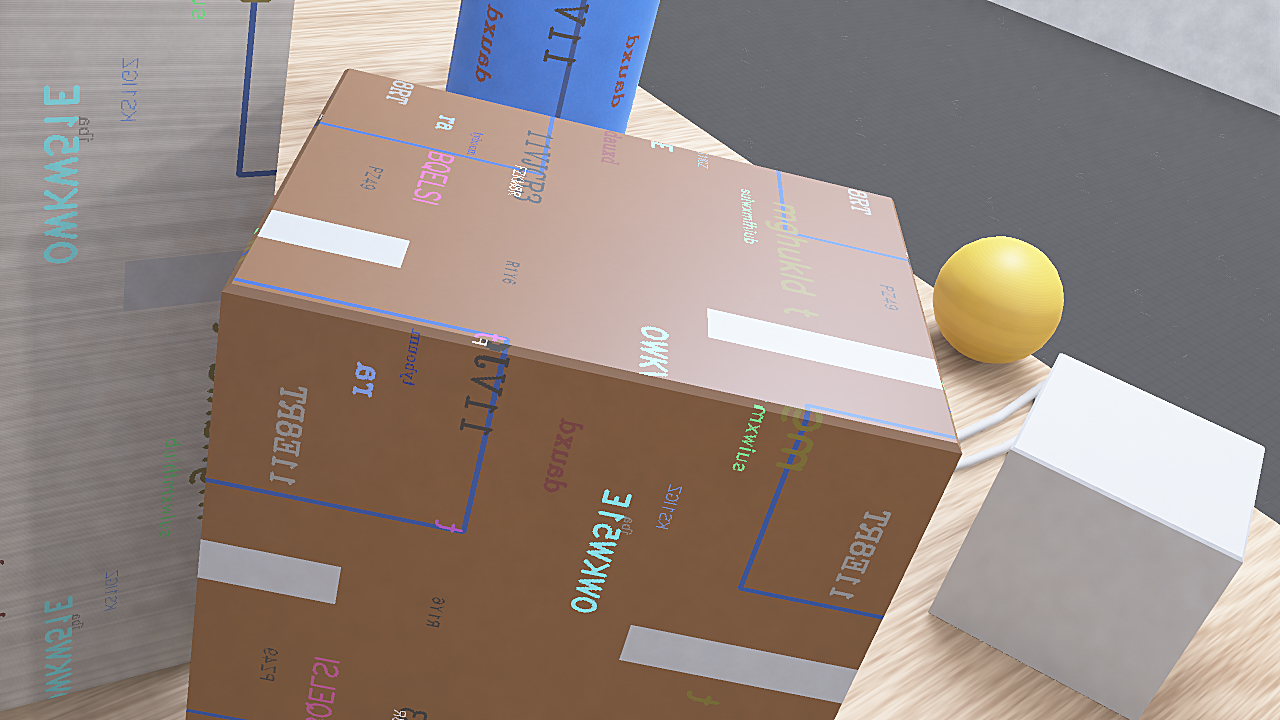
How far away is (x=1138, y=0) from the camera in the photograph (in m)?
3.166

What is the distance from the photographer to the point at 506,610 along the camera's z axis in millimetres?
176

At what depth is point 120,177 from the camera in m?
0.198

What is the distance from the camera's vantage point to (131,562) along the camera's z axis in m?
0.244

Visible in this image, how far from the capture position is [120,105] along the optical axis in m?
0.192

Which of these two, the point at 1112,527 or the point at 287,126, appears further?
the point at 287,126

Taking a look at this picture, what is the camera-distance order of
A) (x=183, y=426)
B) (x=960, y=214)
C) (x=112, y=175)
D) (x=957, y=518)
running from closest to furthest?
(x=112, y=175)
(x=183, y=426)
(x=957, y=518)
(x=960, y=214)

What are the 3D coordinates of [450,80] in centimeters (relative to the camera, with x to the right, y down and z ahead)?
(-6.5, -9.5, 46.3)

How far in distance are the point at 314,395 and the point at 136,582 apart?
11.1 centimetres

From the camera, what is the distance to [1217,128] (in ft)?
9.642

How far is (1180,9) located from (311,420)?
3.342m

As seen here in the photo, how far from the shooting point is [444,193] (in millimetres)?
179

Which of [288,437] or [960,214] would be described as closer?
[288,437]

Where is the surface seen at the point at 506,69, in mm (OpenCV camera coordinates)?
(-43, -94, 440)

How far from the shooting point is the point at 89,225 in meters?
0.200

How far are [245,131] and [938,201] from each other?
84.34 inches

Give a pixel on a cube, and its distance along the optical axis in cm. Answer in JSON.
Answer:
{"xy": [1104, 537], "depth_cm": 30.4}

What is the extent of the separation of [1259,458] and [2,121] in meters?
0.282
